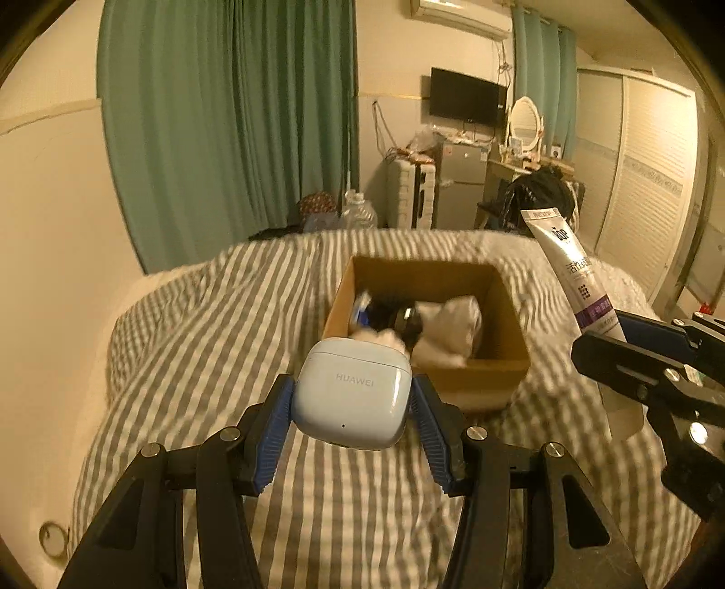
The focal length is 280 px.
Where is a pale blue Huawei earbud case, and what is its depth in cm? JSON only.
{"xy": [351, 394], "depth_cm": 10.4}
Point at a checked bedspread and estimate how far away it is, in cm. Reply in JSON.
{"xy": [204, 362], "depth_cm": 25.6}
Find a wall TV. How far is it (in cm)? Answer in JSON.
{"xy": [469, 97], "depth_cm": 163.3}
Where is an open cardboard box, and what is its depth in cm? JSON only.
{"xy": [498, 378], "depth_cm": 24.7}
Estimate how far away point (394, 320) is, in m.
0.386
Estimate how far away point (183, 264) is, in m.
1.025
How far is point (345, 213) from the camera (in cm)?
166.0
